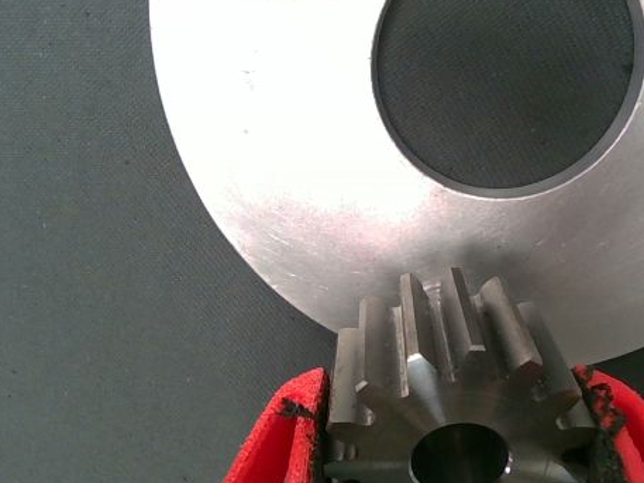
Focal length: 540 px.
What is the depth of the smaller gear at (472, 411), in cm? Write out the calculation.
Actual size ~ 3.9 cm
Endpoints: (332, 404), (589, 417)
Apparent size = sqrt((589 - 332)**2 + (417 - 404)**2) = 257 px
Depth = focal length * actual size / apparent size = 540 * 3.9 / 257 = 8.2 cm
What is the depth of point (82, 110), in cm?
12.3
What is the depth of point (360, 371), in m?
0.079
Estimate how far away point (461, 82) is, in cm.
11.3
